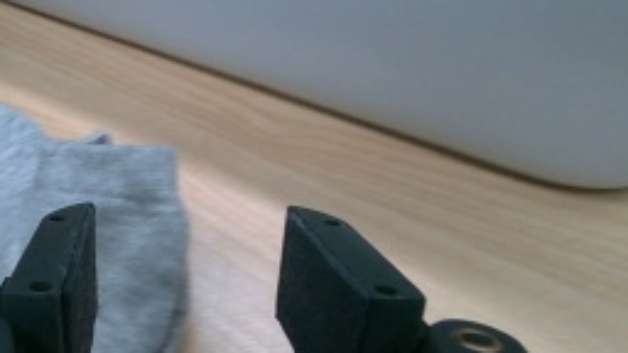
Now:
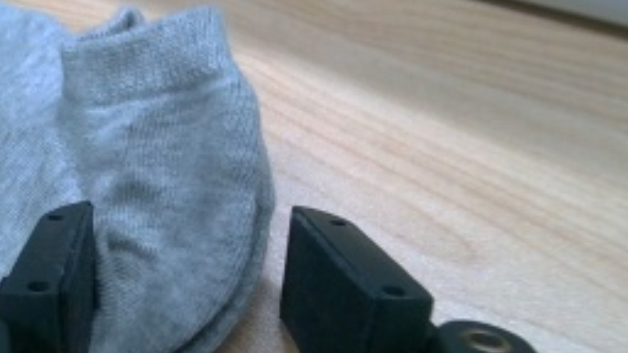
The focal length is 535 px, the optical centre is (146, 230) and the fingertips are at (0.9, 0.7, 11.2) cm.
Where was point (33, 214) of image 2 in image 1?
out of view
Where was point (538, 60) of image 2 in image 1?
[414, 182]
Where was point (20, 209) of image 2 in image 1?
out of view
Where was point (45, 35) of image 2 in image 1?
[25, 134]
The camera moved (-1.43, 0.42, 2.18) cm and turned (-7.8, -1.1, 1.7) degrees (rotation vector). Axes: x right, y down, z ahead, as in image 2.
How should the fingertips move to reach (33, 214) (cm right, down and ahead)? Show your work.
Same point in image 1: out of view, so can't triangulate
Depth by eye ≈ 11.3 cm
Right of the camera = (x − centre x) × depth / focal length = (33 − 146) × 11.3 / 535 = -2.4 cm
Down from the camera = (y − centre y) × depth / focal length = (214 − 230) × 11.3 / 535 = -0.3 cm
Offset = (right, down, depth) − fingertips = (-2.4, -0.3, 11.3) − (0.9, 0.7, 11.2) = (-3.3, -1.0, 0.1) cm
If I closed now, would that point be between the fingertips? maybe
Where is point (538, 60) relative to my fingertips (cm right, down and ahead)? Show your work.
Same point in image 1: (414, 182)
Lens distortion: small
Corrected for the turn = (414, 182) rotated by (7.8, 1.1, -1.7) degrees = (431, 98)
Parallax in x = 431 − 538 = -107 px
Pixels from centre = 431 − 146 = 285 px
Depth = (focal length × move right − pixels from centre × move ahead) / parallax = (535 × (-1.43) − 285 × 2.18) / (-107) = (-765.05 − 621.3) / (-107) = -1386.35 / (-107) = 13.0 cm
Right of the camera = (x − centre x) × depth / focal length = (538 − 146) × 13.0 / 535 = 9.5 cm
Down from the camera = (y − centre y) × depth / focal length = (60 − 230) × 13.0 / 535 = -4.1 cm
Offset = (right, down, depth) − fingertips = (9.5, -4.1, 13.0) − (0.9, 0.7, 11.2) = (8.6, -4.8, 1.8) cm
If I closed now, would that point be between the fingertips? no
